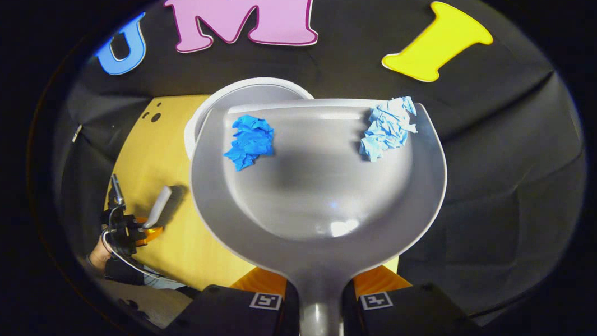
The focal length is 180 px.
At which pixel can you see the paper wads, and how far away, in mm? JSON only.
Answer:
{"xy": [249, 142], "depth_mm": 161}

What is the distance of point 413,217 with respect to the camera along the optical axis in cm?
10.4

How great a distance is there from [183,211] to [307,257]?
28.6 centimetres

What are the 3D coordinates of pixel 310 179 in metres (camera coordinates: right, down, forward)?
(0.010, 0.011, 0.153)

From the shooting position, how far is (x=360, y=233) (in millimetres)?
127

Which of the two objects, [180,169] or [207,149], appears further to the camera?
[180,169]

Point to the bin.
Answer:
(260, 92)

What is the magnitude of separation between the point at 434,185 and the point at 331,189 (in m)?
0.084

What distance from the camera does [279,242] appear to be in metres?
0.126

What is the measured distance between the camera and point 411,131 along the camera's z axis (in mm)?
145

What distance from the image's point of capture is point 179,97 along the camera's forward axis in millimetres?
400

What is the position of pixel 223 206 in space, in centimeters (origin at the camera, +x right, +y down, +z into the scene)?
(-6.0, 3.4, 13.2)

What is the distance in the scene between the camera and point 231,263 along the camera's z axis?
252 mm

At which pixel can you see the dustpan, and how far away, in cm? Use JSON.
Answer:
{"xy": [316, 189], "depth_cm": 14.9}

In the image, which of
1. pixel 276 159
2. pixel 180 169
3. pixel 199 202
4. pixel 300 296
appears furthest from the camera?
pixel 180 169

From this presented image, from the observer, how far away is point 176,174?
12.04 inches

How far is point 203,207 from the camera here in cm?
11.2

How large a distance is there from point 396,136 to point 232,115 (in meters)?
0.163

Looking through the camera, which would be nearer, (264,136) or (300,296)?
(300,296)

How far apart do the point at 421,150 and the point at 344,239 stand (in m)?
0.110
